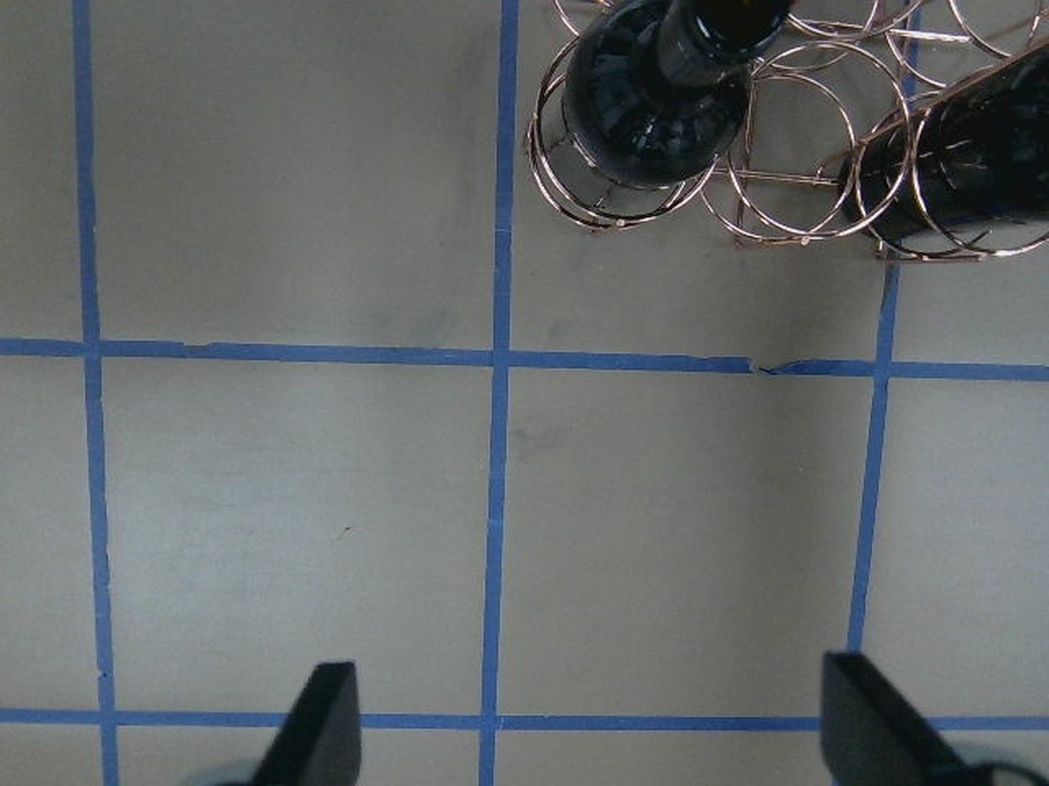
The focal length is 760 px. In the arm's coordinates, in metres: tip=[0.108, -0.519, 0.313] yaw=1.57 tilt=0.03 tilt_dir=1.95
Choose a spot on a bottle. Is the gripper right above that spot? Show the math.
Bottle: at (658, 82)
Going straight down, the gripper lands at: (534, 446)
Error right in the image ≈ 0.037 m
Error up in the image ≈ 0.156 m
Image right, in the arm's axes = (cos(yaw), sin(yaw)) = (cos(1.57), sin(1.57)) = (0.001, 1.000)
Image up, in the arm's axes = (-sin(yaw), cos(yaw)) = (-1.000, 0.001)
Move = error right × image right + error up × image up = 0.037 × (0.001, 1.000) + 0.156 × (-1.000, 0.001) = (-0.156, 0.037) m
Target = tip + move = (0.108, -0.519) + (-0.156, 0.037) = (-0.048, -0.482) m
Length of the move = √((-0.156)² + 0.037²) = 0.160 m
Lined up (within 0.02 m)? 0.160 ≥ 0.02, so no
